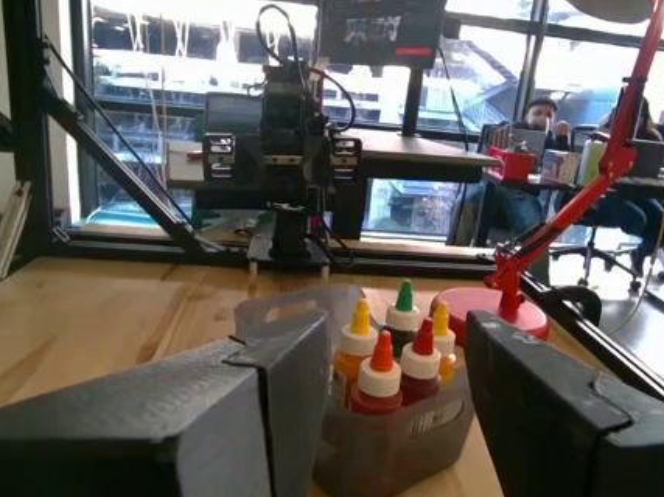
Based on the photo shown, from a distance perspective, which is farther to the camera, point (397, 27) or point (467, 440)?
point (397, 27)

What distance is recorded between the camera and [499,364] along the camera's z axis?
3.31 inches

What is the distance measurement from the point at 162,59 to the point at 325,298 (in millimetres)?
3338

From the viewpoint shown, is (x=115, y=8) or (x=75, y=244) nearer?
(x=75, y=244)

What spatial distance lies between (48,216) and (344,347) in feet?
1.814

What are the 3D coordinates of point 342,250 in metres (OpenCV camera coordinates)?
(0.019, 0.004, 0.818)

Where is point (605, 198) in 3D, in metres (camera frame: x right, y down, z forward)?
(1.381, -0.254, 2.469)

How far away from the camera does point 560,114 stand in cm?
352.8

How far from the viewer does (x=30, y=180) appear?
27.74 inches

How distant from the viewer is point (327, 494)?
0.351 m

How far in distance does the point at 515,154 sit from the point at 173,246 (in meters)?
1.914

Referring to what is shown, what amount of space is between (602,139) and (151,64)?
2810 millimetres

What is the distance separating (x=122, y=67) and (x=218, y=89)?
0.653m

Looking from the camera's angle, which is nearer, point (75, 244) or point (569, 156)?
point (75, 244)

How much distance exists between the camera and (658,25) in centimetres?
55.5

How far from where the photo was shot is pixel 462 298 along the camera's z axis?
64.8 centimetres

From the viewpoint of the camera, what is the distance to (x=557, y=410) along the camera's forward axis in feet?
0.216

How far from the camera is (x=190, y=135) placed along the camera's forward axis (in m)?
3.529

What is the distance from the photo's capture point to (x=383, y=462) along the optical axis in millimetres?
326

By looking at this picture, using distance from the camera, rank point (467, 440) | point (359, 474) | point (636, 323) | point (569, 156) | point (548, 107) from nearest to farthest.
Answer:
point (359, 474) < point (467, 440) < point (569, 156) < point (636, 323) < point (548, 107)

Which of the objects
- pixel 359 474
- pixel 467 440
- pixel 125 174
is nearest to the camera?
pixel 359 474

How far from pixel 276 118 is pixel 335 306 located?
0.239 meters

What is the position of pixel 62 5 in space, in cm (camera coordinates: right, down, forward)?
(-172.0, -155.8, 325.7)
